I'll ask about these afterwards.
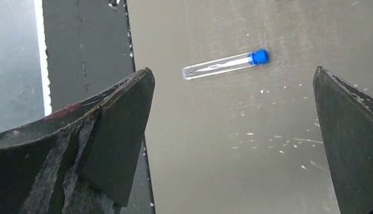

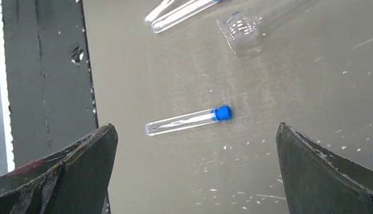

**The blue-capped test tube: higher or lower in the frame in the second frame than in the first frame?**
Lower.

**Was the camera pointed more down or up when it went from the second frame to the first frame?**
Down.

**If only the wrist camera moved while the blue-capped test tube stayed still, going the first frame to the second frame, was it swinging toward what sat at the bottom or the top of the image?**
The top.

